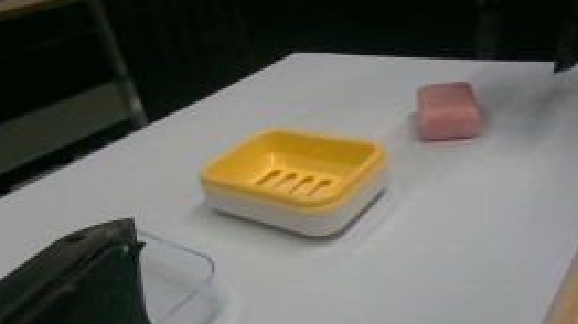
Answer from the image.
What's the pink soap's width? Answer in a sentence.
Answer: Width-wise, the pink soap comes in at 2.0 inches.
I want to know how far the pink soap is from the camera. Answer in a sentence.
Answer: Seen from the camera, the pink soap lies at a depth of 16.5 inches.
